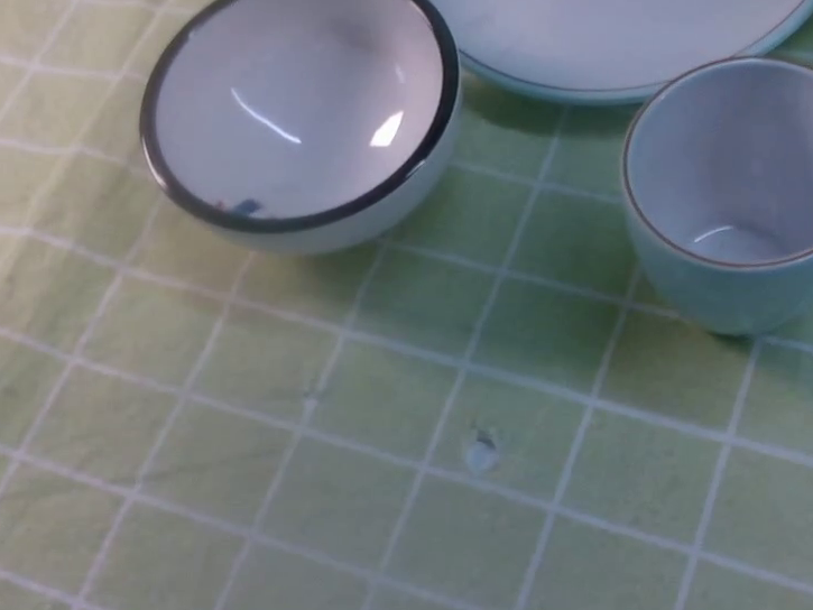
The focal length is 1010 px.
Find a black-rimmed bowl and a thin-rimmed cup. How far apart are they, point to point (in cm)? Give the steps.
Black-rimmed bowl: pixel (298, 112), depth: about 38.4 cm
Thin-rimmed cup: pixel (754, 192), depth: about 34.9 cm
Difference across the image: about 16.9 cm
Depth difference = 38.4 - 34.9 = 3.5 cm
Straight-line distance = sqrt(difference across the image^2 + depth difference^2) = sqrt(16.9^2 + 3.5^2) = 17.3 cm
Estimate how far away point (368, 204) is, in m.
0.330
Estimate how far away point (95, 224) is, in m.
0.407
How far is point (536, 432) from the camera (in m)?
0.348
